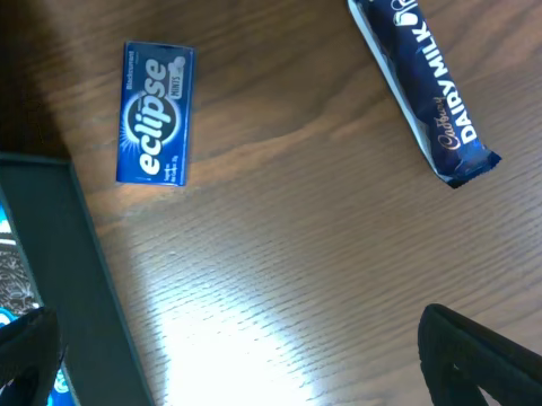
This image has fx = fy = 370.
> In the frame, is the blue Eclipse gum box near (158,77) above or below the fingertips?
Above
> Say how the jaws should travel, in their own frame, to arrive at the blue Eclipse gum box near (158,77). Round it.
Left by 4 cm, up by 5 cm and forward by 14 cm
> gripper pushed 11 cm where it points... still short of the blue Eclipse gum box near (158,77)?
Yes
